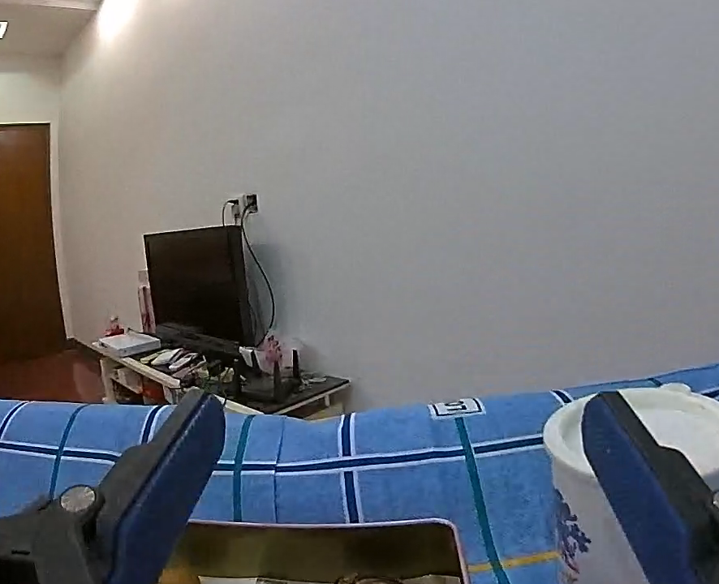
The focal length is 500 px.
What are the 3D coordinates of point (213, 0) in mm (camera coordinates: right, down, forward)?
(-704, -1322, 1945)

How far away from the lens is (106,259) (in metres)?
3.07

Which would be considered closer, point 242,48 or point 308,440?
point 308,440

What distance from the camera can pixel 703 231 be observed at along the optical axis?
88.5cm

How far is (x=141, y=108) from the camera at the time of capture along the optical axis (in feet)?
8.23

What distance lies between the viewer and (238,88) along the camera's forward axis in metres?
1.86

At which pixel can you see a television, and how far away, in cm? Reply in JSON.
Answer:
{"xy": [197, 285], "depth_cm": 196.6}

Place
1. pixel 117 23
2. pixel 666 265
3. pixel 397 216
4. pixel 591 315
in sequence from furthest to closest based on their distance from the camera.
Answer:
pixel 117 23, pixel 397 216, pixel 591 315, pixel 666 265

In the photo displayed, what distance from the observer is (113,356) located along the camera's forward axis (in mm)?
2149

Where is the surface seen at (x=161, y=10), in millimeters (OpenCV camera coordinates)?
(-1141, -1529, 2298)

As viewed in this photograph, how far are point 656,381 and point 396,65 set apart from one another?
50.03 inches

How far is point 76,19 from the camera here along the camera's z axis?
3160mm

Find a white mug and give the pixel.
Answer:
(607, 512)

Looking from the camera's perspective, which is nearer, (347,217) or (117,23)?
(347,217)

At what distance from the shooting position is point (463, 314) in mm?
1341

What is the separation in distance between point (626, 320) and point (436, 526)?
993mm

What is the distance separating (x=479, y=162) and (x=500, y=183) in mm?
83

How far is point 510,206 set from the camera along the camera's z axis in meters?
1.20

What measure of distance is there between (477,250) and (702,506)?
4.093 ft
